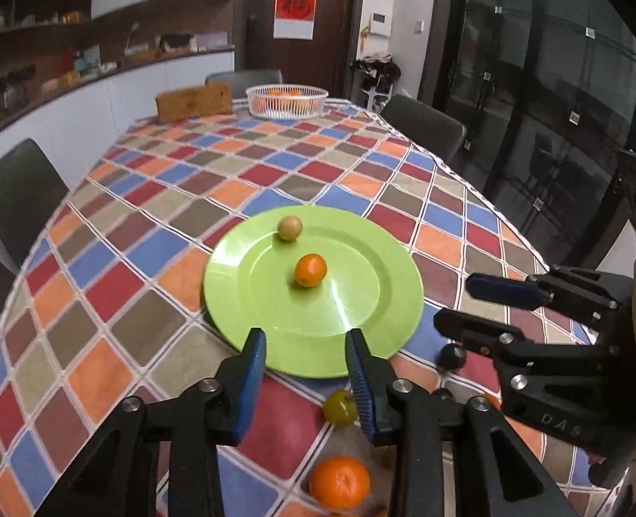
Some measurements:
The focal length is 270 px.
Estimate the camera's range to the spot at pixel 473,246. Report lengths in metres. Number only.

0.359

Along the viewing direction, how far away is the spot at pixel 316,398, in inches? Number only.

7.5

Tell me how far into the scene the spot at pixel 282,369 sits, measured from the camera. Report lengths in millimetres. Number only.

187

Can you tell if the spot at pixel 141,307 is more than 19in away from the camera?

no

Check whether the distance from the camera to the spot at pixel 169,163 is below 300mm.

no

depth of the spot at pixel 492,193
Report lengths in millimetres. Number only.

1277

